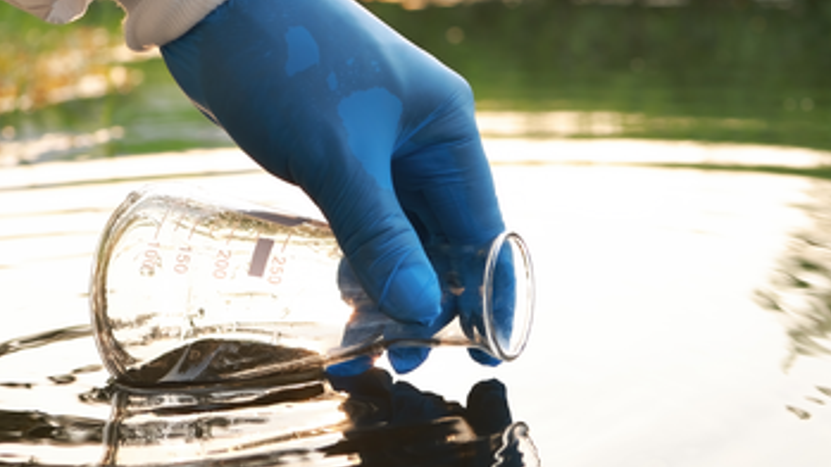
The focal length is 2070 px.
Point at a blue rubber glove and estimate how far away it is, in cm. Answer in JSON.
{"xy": [351, 134], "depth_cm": 68.4}
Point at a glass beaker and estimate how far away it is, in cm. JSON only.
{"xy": [275, 294], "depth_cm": 68.9}
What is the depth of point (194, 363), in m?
0.69
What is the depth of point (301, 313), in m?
0.69
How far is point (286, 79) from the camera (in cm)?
68.3
